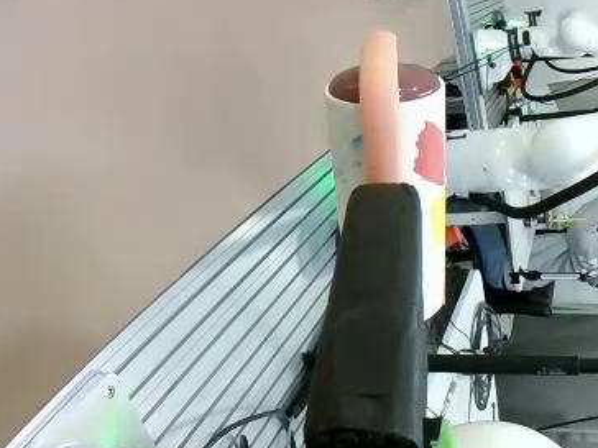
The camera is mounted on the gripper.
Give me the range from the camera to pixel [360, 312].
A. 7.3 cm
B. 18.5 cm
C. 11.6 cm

C

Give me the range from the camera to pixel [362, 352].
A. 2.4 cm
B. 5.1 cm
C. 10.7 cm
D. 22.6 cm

C

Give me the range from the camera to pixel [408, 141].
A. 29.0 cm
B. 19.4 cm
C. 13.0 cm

B

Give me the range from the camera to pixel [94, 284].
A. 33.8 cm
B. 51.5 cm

A

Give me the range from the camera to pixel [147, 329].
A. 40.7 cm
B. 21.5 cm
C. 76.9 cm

A

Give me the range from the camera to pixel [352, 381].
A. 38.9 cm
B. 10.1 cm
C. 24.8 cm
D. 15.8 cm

B

